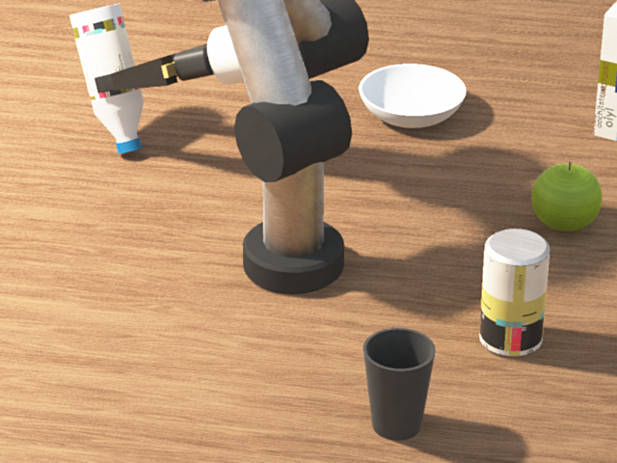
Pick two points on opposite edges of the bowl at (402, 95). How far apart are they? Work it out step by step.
Physical size ≈ 12.9 cm
Edge pixels: (361, 95), (464, 95)
Apparent size = 464 − 361 = 103 px
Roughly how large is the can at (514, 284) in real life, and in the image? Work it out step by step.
Physical size ≈ 13.3 cm
Edge pixels: (510, 356), (518, 229)
Apparent size = √((518 − 510)² + (356 − 229)²) = 127 px
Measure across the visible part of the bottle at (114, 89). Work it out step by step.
Physical size ≈ 17.4 cm
Edge pixels: (94, 10), (130, 150)
Apparent size = √((130 − 94)² + (150 − 10)²) = 145 px
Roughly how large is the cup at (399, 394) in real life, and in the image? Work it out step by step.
Physical size ≈ 11.0 cm
Edge pixels: (399, 328), (399, 440)
Apparent size = 440 − 328 = 112 px
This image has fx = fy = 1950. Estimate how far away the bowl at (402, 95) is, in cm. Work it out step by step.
Distance from the camera = focal length × physical size ÷ apparent size = 1950 × 12.9 ÷ 103 = 244.2 cm
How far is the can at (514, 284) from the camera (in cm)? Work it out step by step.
Distance from the camera = focal length × physical size ÷ apparent size = 1950 × 13.3 ÷ 127 = 204.2 cm
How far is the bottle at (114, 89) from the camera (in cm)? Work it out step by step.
Distance from the camera = focal length × physical size ÷ apparent size = 1950 × 17.4 ÷ 145 = 234.0 cm
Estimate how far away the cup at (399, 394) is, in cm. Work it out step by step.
Distance from the camera = focal length × physical size ÷ apparent size = 1950 × 11.0 ÷ 112 = 191.5 cm
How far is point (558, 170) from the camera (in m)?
2.206
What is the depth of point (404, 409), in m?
1.888
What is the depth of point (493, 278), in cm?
198.4
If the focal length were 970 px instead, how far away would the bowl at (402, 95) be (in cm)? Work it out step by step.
Distance from the camera = focal length × physical size ÷ apparent size = 970 × 12.9 ÷ 103 = 121.5 cm
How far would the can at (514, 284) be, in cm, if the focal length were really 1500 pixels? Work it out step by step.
Distance from the camera = focal length × physical size ÷ apparent size = 1500 × 13.3 ÷ 127 = 157.1 cm
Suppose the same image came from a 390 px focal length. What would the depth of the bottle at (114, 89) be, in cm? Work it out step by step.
Distance from the camera = focal length × physical size ÷ apparent size = 390 × 17.4 ÷ 145 = 46.8 cm
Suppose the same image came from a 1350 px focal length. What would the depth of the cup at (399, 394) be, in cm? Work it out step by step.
Distance from the camera = focal length × physical size ÷ apparent size = 1350 × 11.0 ÷ 112 = 132.6 cm
